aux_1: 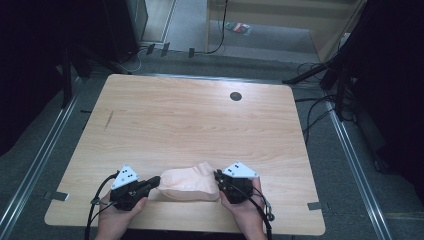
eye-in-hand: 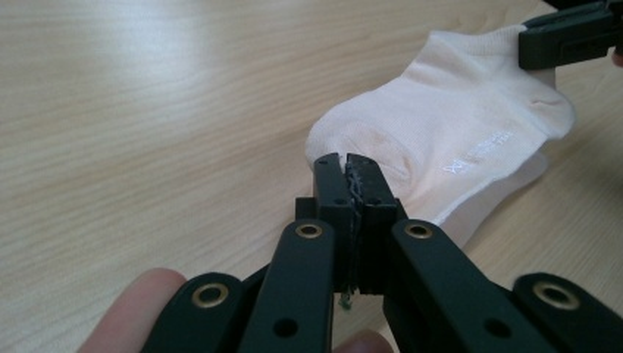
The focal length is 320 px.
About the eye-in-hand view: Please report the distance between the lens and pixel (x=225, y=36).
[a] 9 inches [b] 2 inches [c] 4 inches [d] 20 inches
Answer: a
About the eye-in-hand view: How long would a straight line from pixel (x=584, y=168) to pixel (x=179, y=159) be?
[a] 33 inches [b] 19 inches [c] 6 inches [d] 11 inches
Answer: d
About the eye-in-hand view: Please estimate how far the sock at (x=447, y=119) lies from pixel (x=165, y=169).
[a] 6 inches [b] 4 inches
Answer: a
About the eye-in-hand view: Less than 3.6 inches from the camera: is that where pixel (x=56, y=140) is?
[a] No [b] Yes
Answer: a
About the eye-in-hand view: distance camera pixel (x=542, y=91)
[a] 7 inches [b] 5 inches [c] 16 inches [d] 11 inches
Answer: a
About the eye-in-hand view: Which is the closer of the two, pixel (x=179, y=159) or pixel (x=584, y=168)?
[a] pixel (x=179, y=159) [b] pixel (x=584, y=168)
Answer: a
